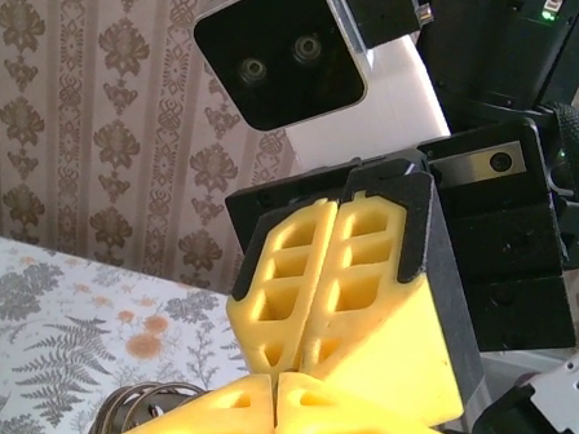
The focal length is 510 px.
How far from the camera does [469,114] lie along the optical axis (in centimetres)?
20.9

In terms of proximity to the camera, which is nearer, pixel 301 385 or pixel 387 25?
pixel 301 385

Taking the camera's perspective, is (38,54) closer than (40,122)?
Yes

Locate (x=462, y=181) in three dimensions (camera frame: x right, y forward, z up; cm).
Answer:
(5.3, 15.7, 1.1)

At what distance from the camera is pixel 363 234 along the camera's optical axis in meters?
0.134

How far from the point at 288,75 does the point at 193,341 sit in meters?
0.519

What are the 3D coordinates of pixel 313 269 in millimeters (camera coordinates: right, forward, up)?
(6, 122, -13)

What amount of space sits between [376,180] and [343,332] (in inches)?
2.10

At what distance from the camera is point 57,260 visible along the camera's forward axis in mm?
686

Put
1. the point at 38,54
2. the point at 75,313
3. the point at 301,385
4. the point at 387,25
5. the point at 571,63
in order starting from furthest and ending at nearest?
the point at 38,54
the point at 75,313
the point at 571,63
the point at 387,25
the point at 301,385

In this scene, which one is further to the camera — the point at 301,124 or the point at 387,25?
the point at 301,124

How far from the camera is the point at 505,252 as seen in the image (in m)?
0.153

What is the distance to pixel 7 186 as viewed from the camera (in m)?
0.741

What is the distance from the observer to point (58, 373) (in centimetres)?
52.1

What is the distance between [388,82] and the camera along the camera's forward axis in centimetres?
15.8

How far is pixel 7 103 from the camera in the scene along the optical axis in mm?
681

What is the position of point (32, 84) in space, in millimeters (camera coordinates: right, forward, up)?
(-349, 664, 180)

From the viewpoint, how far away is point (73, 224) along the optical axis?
0.757 metres

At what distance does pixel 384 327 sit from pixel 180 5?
1.942ft

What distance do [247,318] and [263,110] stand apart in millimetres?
68

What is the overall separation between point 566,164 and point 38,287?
2.006 feet

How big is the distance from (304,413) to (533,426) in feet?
1.371

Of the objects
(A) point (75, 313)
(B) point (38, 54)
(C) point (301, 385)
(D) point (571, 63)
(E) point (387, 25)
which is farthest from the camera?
(B) point (38, 54)
